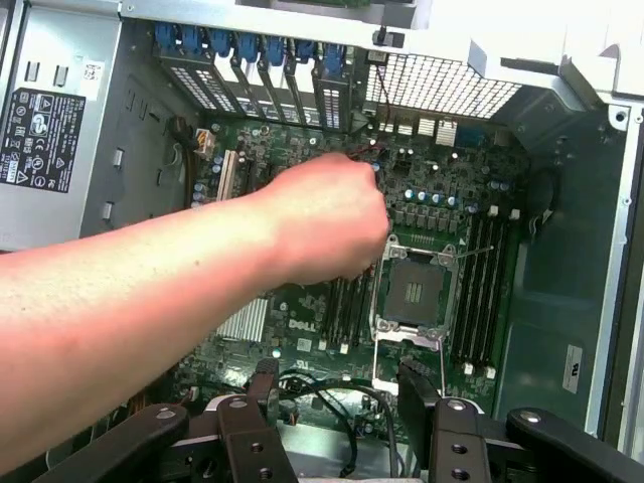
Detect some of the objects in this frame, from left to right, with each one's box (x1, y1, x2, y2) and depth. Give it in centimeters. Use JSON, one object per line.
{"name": "blue plastic clip", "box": [155, 22, 175, 49], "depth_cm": 27.8}
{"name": "green computer motherboard", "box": [173, 119, 528, 437], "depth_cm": 37.8}
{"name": "blue plastic clip", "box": [181, 26, 201, 53], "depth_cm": 28.1}
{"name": "blue plastic clip", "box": [209, 29, 231, 57], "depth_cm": 27.7}
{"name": "silver heatsink", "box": [215, 298, 269, 342], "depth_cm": 38.4}
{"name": "blue plastic clip", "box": [238, 33, 259, 63], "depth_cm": 27.4}
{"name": "blue plastic clip", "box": [266, 36, 285, 66], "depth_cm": 27.5}
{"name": "blue plastic clip", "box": [296, 40, 315, 63], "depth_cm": 27.8}
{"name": "black memory slot", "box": [321, 281, 337, 341], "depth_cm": 38.1}
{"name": "blue plastic clip", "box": [324, 44, 344, 74], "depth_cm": 27.3}
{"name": "black memory slot", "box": [329, 279, 346, 345], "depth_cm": 38.0}
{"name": "black memory slot", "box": [339, 279, 358, 343], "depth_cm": 38.1}
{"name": "black memory slot", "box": [346, 277, 362, 343], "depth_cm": 38.1}
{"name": "black memory slot", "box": [351, 270, 370, 347], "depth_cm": 38.2}
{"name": "metal CPU socket", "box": [383, 261, 445, 327], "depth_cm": 37.9}
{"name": "black memory slot", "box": [452, 216, 482, 357], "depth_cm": 37.4}
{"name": "black memory slot", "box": [458, 219, 490, 360], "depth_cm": 37.7}
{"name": "black memory slot", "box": [468, 219, 501, 361], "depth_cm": 37.5}
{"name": "black memory slot", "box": [478, 221, 509, 365], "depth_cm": 36.9}

